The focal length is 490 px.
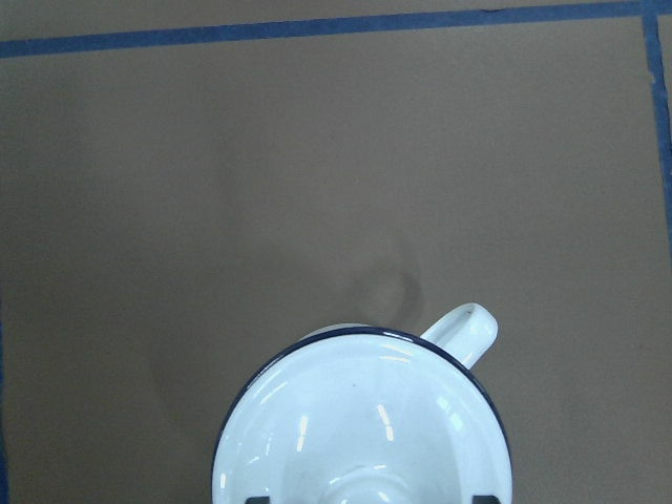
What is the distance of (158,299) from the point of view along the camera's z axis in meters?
0.278

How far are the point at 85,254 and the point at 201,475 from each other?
0.141 meters

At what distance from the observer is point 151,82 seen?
285 mm

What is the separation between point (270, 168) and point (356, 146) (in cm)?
5.2

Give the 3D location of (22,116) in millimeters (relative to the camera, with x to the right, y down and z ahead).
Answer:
(-183, -81, 283)

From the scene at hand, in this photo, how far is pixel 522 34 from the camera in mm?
291

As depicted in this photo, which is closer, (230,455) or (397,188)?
(230,455)

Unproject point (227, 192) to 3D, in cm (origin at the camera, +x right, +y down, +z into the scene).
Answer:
(-6.3, -3.6, 28.3)

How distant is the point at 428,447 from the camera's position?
186 millimetres

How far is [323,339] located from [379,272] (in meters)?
0.108

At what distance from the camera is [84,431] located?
273 mm

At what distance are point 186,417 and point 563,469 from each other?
8.49 inches

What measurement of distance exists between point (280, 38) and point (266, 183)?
0.087 meters

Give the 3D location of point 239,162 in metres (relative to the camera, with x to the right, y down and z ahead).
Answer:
(-0.056, -0.054, 0.284)

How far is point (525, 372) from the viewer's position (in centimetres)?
28.0

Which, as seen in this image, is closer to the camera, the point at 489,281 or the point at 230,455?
the point at 230,455

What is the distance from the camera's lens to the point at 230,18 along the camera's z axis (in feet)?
0.946

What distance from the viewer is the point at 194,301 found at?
279mm

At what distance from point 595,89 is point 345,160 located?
0.155 meters

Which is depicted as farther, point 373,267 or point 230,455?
point 373,267

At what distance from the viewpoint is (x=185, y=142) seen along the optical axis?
0.284 m
